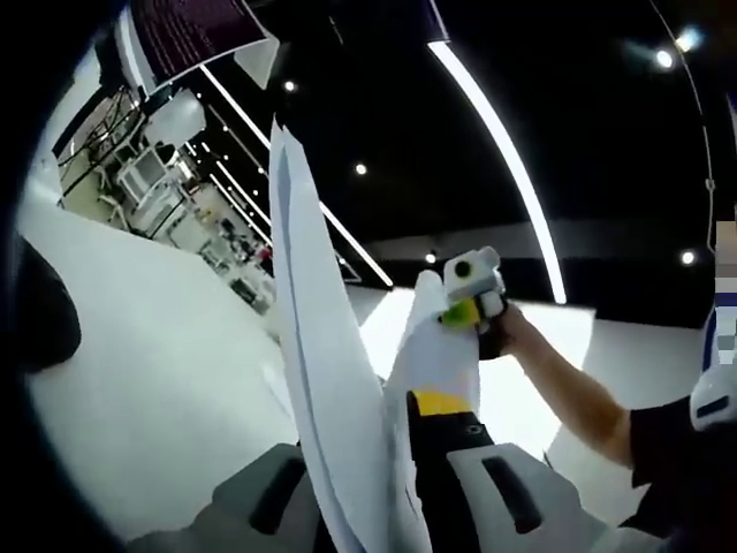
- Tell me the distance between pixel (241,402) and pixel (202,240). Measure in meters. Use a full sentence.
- distance from pixel (241,402) to pixel (202,240) is roughly 5.59 meters
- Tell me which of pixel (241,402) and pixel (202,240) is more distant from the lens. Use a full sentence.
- Measured from the camera, the farther of pixel (241,402) and pixel (202,240) is pixel (202,240).
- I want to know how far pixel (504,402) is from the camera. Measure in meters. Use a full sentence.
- The estimated depth of pixel (504,402) from the camera is 2.15 meters.
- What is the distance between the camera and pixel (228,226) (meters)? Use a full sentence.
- The estimated depth of pixel (228,226) from the camera is 4.86 meters.
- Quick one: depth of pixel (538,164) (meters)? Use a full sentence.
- The scene depth at pixel (538,164) is 1.64 meters.
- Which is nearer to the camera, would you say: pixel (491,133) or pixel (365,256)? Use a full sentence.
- Of pixel (491,133) and pixel (365,256), the camera is closer to pixel (491,133).
